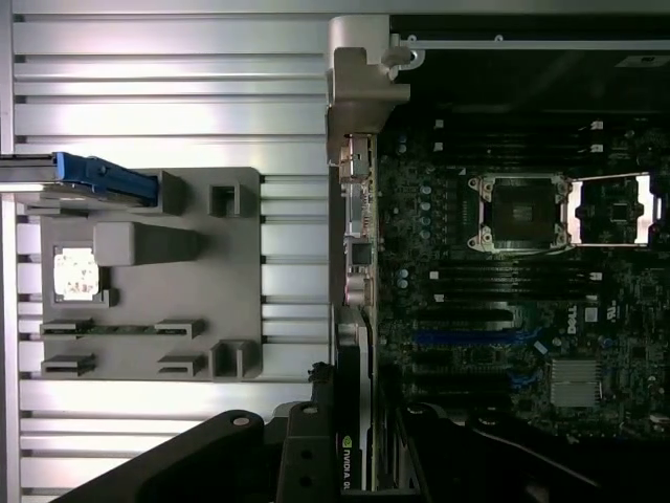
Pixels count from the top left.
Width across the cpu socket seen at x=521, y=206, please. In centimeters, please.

7.9

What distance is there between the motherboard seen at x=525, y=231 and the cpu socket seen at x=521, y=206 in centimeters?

2.3

